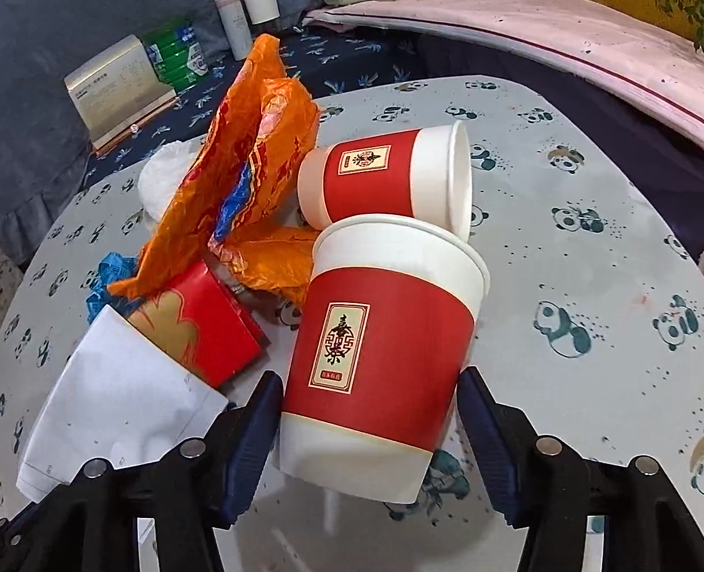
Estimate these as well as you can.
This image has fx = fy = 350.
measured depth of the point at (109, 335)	13.5 centimeters
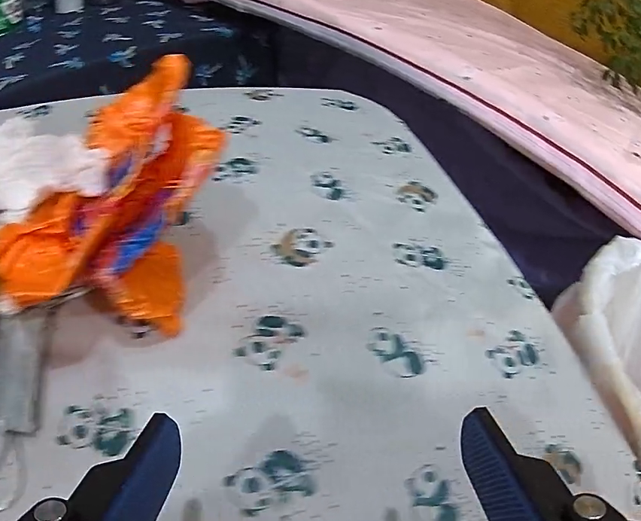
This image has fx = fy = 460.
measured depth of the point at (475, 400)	22.3 centimeters
